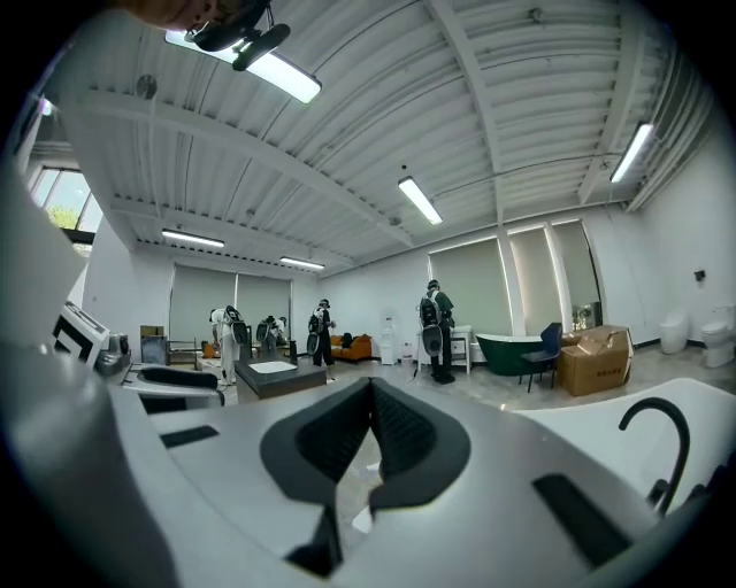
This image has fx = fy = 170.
(1) i need the depth for the point at x=266, y=265
Solution: Around 16.3 ft.
(2) Next, the distance between the point at x=459, y=341 and the point at x=511, y=219.
Solution: Around 8.6 ft.
(3) Depth-wise, which is further back, the point at x=259, y=246 or the point at x=346, y=184?
Solution: The point at x=259, y=246.
(4) What distance is there between the point at x=266, y=265 and the point at x=346, y=184?
Solution: Around 13.5 ft.
